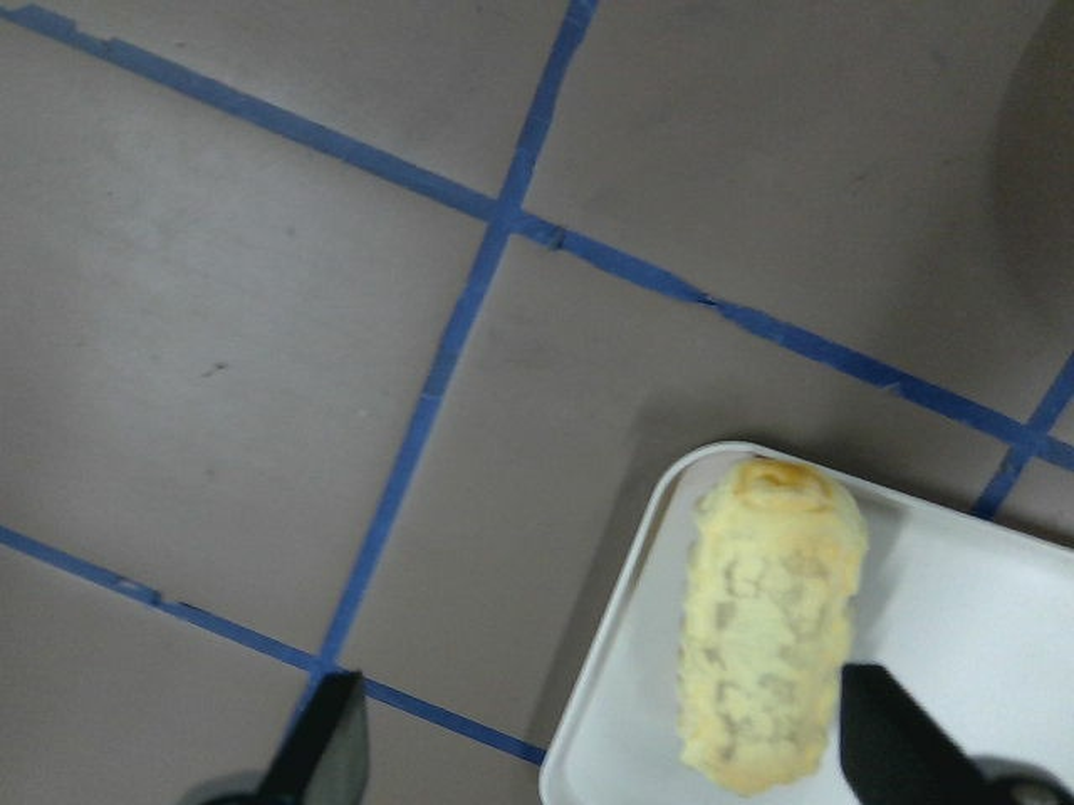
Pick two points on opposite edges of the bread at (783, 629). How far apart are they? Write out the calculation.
Actual size ≈ 6.4 cm
Opposite edges: (684, 618), (850, 638)
Size in pixels = √((850 - 684)² + (638 - 618)²) = 167 px
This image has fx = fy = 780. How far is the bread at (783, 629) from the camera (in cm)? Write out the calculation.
Distance from the camera = focal length · actual size / size in pixels = 780 · 6.4 / 167 = 29.9 cm
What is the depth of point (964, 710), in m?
0.355
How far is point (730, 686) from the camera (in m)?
0.303
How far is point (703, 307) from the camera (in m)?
0.319
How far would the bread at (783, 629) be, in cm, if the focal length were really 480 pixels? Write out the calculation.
Distance from the camera = focal length · actual size / size in pixels = 480 · 6.4 / 167 = 18.4 cm
